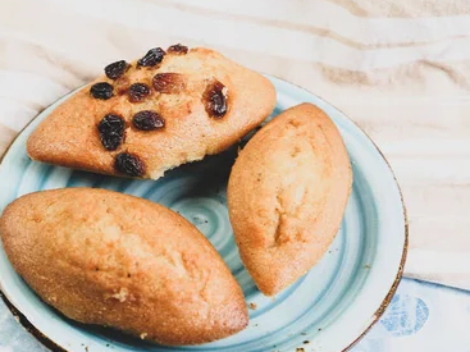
Q: How far does the blue ceramic plate located at (274, 320) sit from point (72, 45), in cm? Return JSON.
A: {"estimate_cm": 22.0}
Q: How far does point (164, 255) sit from the baked pastry located at (123, 265), in cm? Return JSON.
A: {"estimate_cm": 1.8}
Q: How far does point (457, 144) sit from point (76, 311), in cm? Return JSON.
A: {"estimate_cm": 24.0}
Q: Camera-to-baked pastry located at (123, 265) range, in cm? Return JSON.
A: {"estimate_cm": 43.5}
Q: How much distance separates the camera from the blue ceramic plate, in cm? Return JSON.
A: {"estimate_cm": 45.9}
